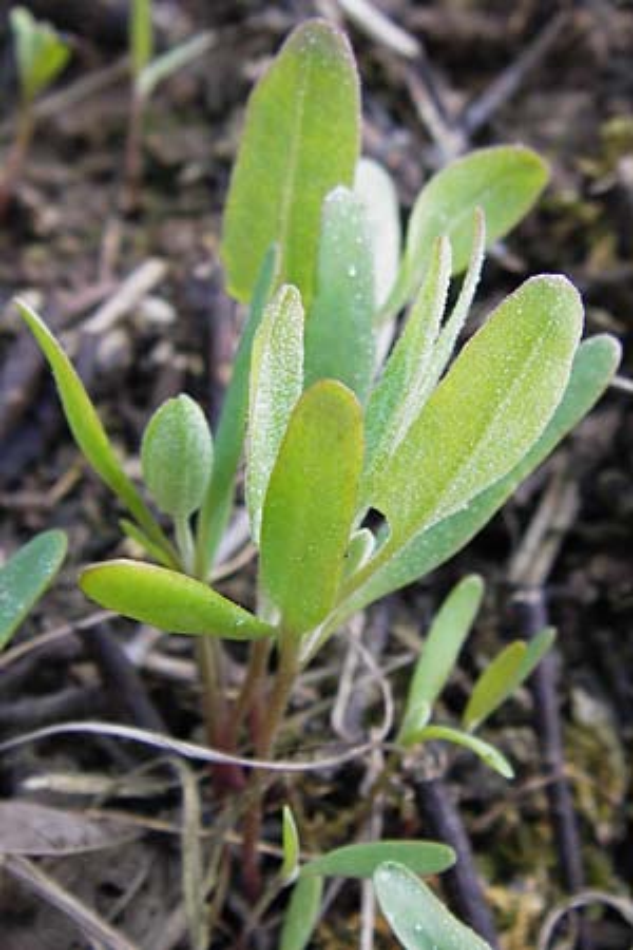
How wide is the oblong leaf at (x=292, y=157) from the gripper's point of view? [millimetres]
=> 8 mm
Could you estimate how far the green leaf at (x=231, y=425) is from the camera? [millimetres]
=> 127 mm
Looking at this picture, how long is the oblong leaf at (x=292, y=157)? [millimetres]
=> 21 mm
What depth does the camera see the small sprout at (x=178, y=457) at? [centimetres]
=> 12.2 cm
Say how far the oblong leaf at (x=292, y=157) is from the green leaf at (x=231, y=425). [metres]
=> 0.020 m
